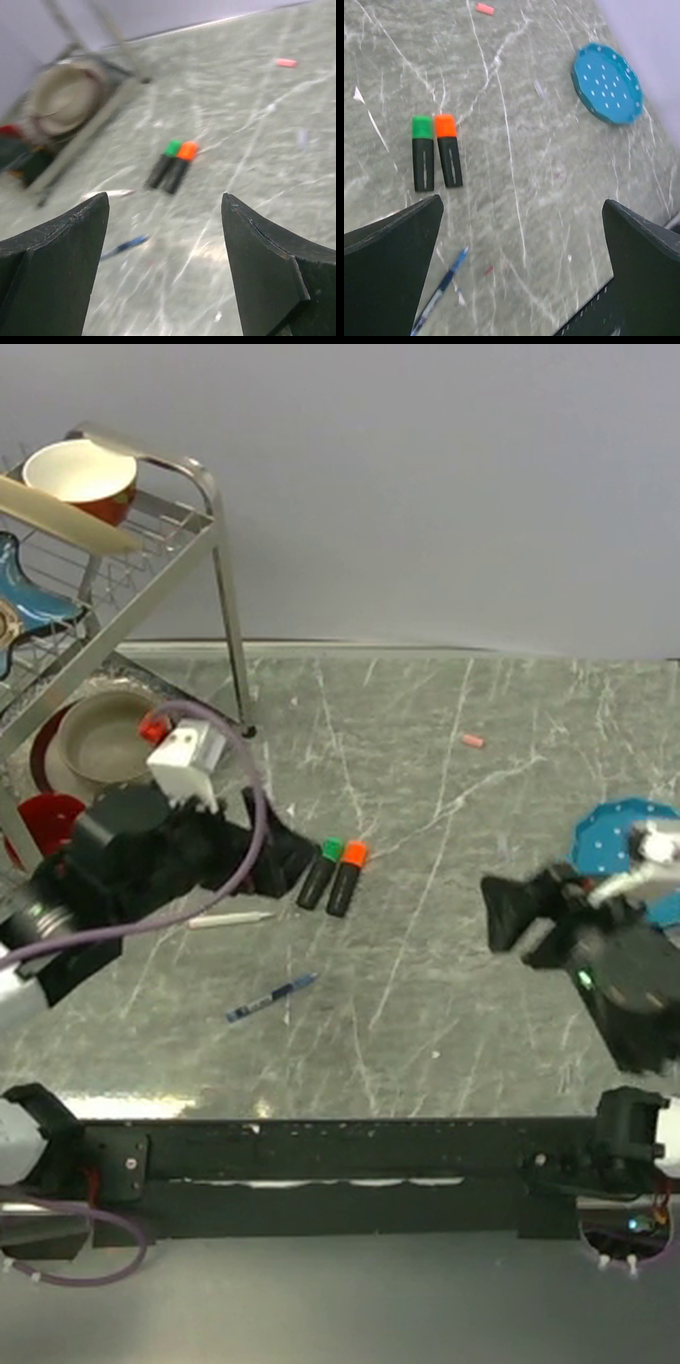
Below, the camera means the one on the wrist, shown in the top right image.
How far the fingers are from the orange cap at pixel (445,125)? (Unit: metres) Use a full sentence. From the fingertips, the distance to the orange cap at pixel (445,125) comes to 0.283 metres.
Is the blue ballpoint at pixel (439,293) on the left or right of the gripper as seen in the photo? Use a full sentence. To center on the blue ballpoint at pixel (439,293), the arm must translate left.
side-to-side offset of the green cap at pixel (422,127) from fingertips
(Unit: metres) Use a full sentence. Lining my fingers up with the green cap at pixel (422,127) takes a sideways move of 0.147 metres left.
